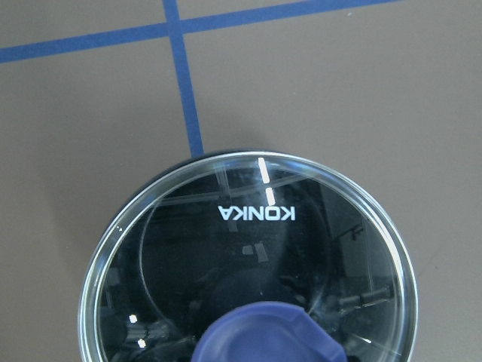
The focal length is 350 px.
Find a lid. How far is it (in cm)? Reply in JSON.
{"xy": [188, 237], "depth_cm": 24.1}
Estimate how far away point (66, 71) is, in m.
0.255
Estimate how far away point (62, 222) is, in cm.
26.5
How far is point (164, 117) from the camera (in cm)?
26.5
